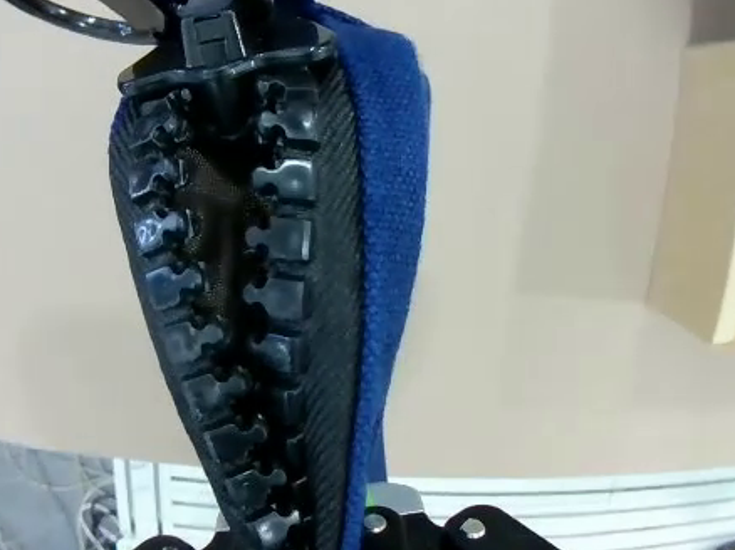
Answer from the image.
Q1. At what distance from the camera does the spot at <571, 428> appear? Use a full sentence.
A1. From the viewpoint of this photo, the spot at <571, 428> is 43.0 centimeters away.

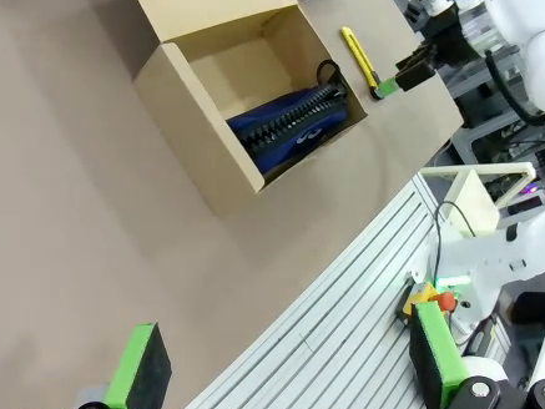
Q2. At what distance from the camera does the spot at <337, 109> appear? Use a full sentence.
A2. From the viewpoint of this photo, the spot at <337, 109> is 55.1 centimeters away.

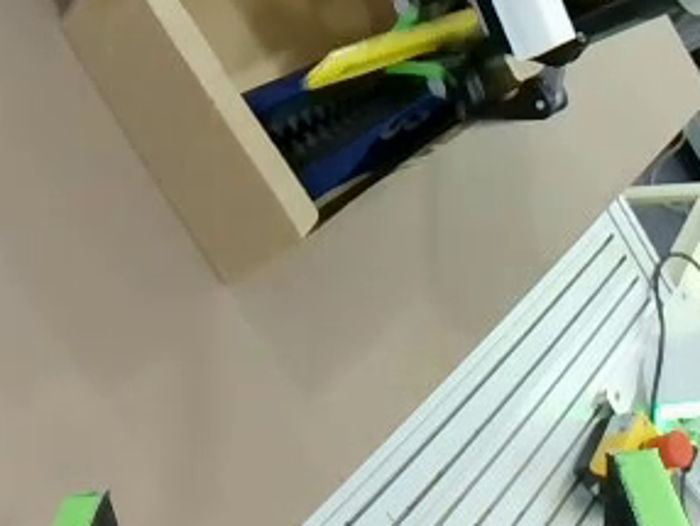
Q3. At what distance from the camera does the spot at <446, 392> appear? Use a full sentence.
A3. From the viewpoint of this photo, the spot at <446, 392> is 77.8 centimeters away.

